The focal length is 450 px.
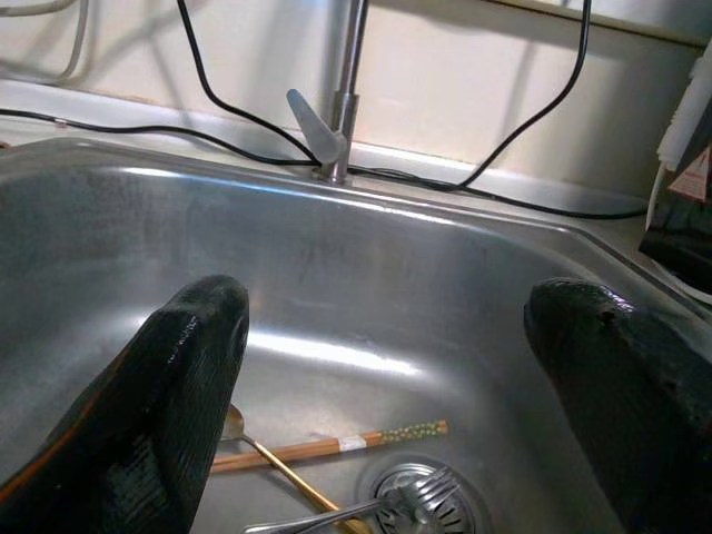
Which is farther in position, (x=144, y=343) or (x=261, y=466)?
(x=261, y=466)

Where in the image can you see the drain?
[454,520]

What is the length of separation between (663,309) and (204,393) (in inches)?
14.13

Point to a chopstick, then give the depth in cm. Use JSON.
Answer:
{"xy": [333, 448], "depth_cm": 39.3}

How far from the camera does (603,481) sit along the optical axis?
0.07 m

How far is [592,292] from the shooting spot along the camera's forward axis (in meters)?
0.09

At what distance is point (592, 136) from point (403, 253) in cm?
27.7

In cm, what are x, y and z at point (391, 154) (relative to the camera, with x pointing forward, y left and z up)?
(53.4, -4.2, 12.4)

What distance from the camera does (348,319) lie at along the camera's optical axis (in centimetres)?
48.8

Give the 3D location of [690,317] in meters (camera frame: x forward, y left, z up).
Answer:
(0.319, -0.238, -0.042)

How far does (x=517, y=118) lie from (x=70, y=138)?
47.8 cm

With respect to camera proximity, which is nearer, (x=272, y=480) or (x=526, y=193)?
(x=272, y=480)

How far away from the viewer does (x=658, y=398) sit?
0.06 m

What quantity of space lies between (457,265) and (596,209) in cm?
22.3

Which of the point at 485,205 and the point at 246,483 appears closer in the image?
the point at 246,483

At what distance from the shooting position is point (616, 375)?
71 mm

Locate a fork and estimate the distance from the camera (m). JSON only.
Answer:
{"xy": [421, 496], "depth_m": 0.375}

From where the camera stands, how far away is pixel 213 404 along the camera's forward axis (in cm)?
7.9

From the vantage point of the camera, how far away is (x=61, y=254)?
38.9 cm

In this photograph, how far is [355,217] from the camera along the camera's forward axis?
0.45 m
